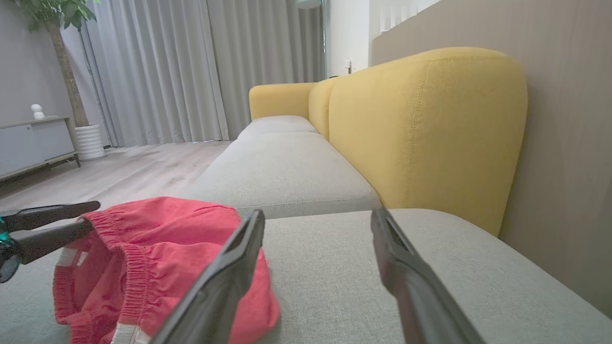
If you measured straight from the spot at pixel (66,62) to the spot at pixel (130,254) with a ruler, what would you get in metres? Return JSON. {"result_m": 3.61}
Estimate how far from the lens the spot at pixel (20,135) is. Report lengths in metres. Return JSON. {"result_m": 2.04}
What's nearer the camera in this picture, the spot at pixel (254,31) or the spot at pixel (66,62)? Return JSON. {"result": "spot at pixel (66,62)"}
